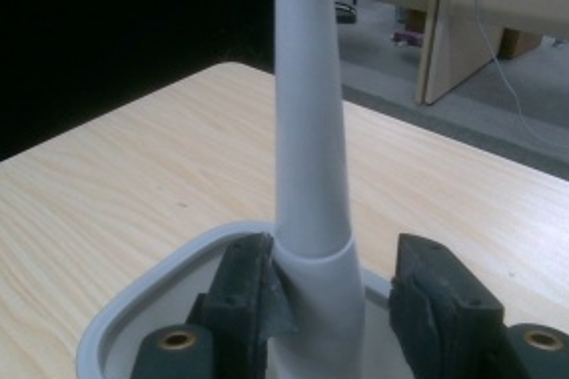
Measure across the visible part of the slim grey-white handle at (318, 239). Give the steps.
Real size: about 1.7 cm
Edge pixels: (274, 239), (354, 239)
Size in pixels = 354 - 274 = 80 px
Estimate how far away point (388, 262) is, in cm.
28.3
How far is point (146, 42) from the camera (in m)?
0.682
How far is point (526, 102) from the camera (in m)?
1.878
